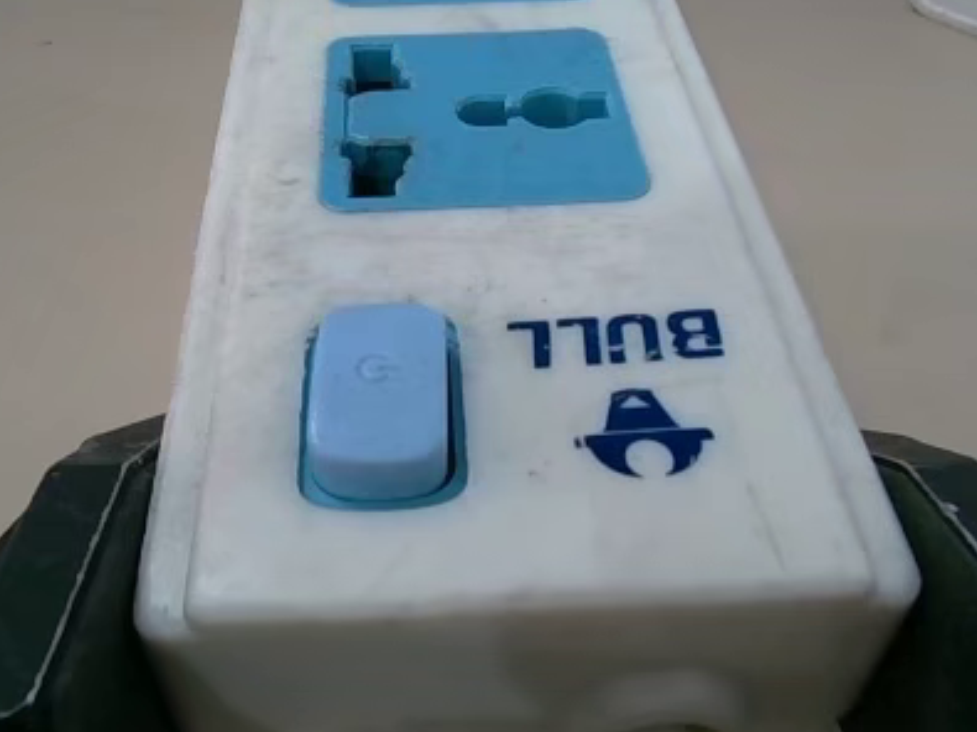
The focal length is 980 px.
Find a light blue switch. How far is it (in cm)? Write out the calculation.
Location: (374, 434)
Endpoints: (307, 403), (448, 403)
Size in the image = 448 - 307 = 141 px
Physical size ≈ 1.0 cm
Distance from the camera = focal length × physical size / size in the image = 980 × 1.0 / 141 = 7.0 cm
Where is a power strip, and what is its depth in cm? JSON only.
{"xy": [518, 495], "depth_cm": 7.0}
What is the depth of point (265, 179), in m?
0.10
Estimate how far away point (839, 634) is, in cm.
6.8
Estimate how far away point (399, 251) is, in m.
0.09
